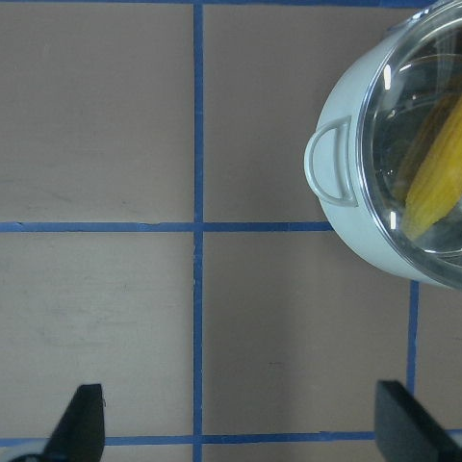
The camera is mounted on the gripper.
How long is a straight line from the fingertips to the lid? (in centimetres) -> 36.9
What depth would a depth sensor at the camera report for the corn at (460, 151)? (in centimetres) -> 39.0
Should the end effector go left or right so it's aligned with the corn at (460, 151)? -> right
How far vertically does the corn at (460, 151) sit from the gripper's forward line, in the gripper's own frame? (in centimetres) -> up 10.4
